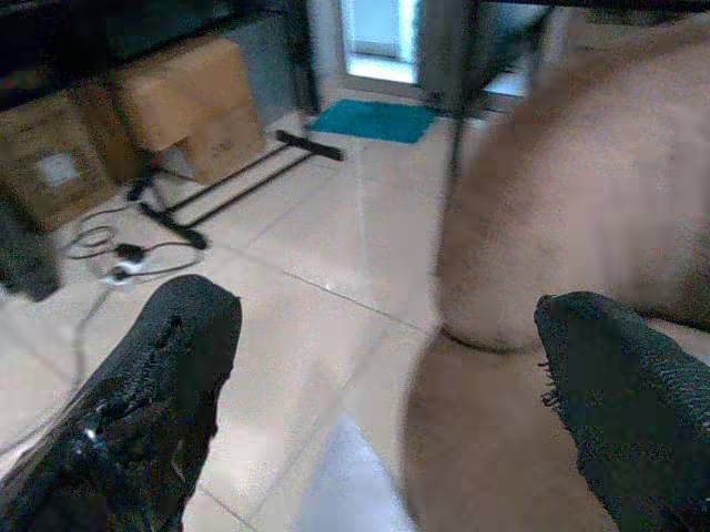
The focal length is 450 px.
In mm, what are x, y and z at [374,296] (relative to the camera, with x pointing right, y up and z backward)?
(47, -88, -1115)

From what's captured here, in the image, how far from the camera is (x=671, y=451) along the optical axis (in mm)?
63

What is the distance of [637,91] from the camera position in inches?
18.93

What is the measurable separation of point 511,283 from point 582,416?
0.423m

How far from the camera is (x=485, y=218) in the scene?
475 millimetres

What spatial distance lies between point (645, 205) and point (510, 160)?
0.162 metres

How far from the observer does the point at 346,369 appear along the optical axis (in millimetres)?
968

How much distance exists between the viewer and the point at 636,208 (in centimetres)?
49.5

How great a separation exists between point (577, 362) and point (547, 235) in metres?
0.427

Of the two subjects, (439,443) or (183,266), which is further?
(183,266)

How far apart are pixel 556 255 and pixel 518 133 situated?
0.139 m

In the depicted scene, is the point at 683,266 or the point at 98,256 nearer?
the point at 683,266

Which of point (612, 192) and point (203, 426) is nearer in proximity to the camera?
point (203, 426)

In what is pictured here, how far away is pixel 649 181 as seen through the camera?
486 millimetres

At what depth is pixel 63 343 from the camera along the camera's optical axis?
3.560 feet

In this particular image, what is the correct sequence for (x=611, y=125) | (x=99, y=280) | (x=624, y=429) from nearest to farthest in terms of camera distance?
(x=624, y=429)
(x=611, y=125)
(x=99, y=280)

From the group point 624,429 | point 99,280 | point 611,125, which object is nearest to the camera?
point 624,429

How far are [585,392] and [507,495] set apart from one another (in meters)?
0.403

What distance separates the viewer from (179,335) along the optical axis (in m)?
0.073

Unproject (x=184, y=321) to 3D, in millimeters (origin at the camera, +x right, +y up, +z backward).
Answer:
(-29, -10, -76)

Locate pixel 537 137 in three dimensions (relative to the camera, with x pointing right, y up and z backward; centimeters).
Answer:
(19.3, 13.1, -47.6)

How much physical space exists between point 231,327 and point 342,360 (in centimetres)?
91.8

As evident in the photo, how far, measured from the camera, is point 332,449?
54.2cm
